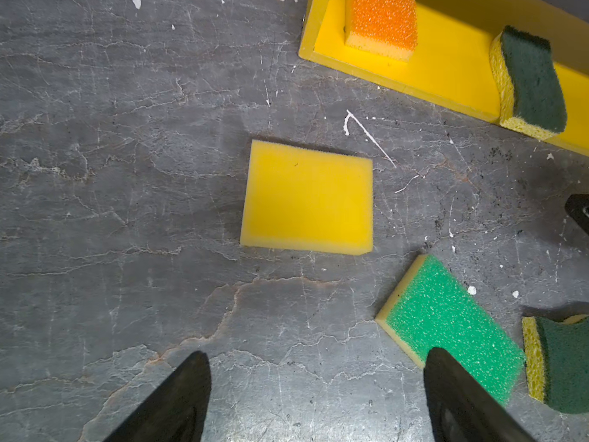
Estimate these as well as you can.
Query: Name the side of the yellow foam sponge @ column 309, row 201 where the bright green rectangular sponge @ column 429, row 316 is, left or right.
A: left
B: right
Result: B
Query: Would a leftward swipe starting at the yellow foam sponge @ column 309, row 201, as seen by the camera, head toward the bright green rectangular sponge @ column 429, row 316?
A: yes
B: no
Result: B
